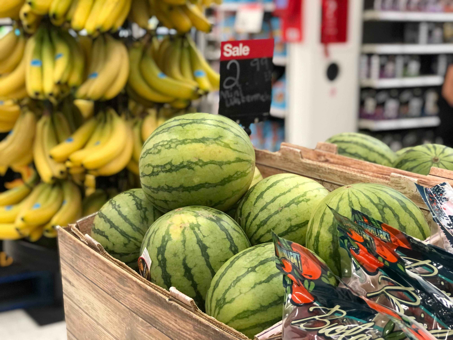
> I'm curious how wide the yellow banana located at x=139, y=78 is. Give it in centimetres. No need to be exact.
approx. 4 cm
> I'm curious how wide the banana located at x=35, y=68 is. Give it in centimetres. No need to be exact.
approx. 3 cm
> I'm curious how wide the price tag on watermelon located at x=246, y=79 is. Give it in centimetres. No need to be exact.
approx. 9 cm
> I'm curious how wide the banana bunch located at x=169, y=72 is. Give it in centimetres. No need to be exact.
approx. 22 cm
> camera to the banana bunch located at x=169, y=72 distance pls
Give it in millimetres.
approx. 1829 mm
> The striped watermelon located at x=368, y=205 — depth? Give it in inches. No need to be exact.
approx. 40 in
